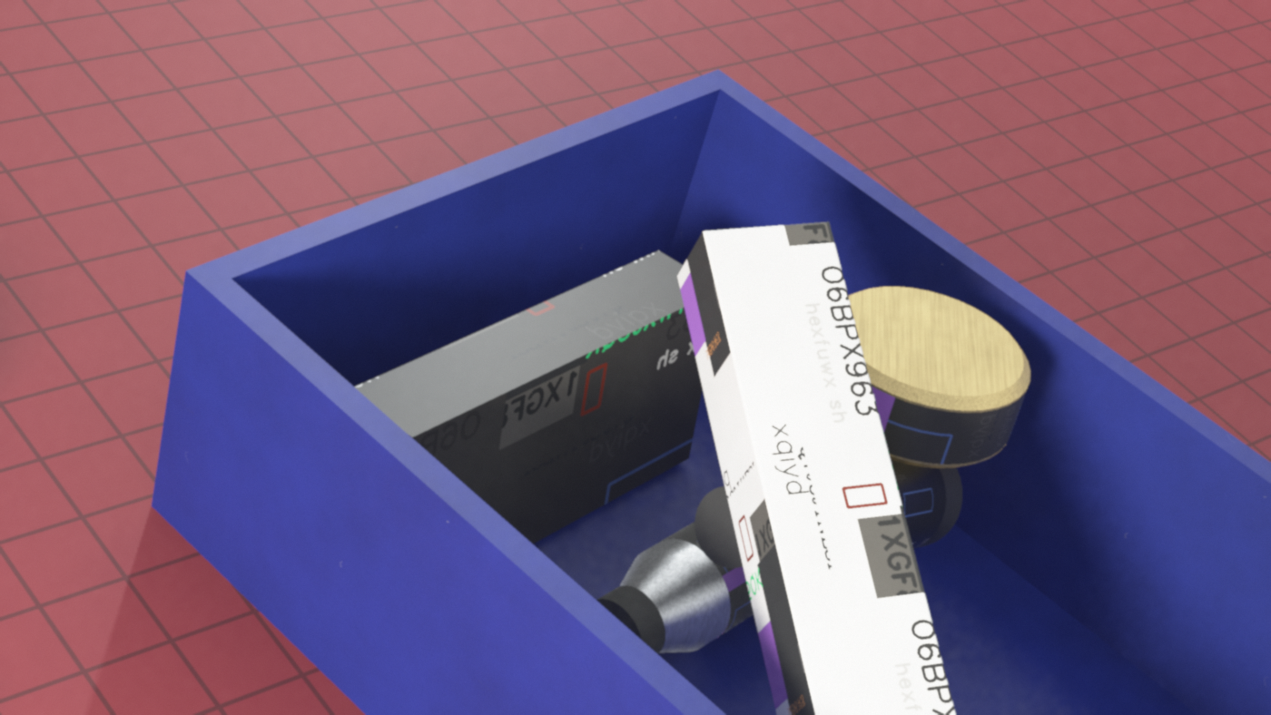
Compute the depth of the can at pixel 939,376 in camera coordinates. Round it.
Approximately 0.88 meters

What depth does the camera see the box at pixel 559,398 at? Round it.
Approximately 0.88 meters

I want to know how far point 576,694 is from the camera. Round it.
Approximately 0.75 meters

Which one is more distant from the lens: point 192,62 or point 459,646?
Point 192,62

Is distance camera to point 969,268 smaller than 0.4 meters? Yes or no?
No

What's the distance from my viewpoint to point 892,541? Round it.
Approximately 0.78 meters

Based on this photo, what's the distance between the box at pixel 559,398 and the can at pixel 939,376? Round it.
Approximately 0.15 meters

What distance is point 520,582 from the camera at? Round it.
Approximately 0.75 meters

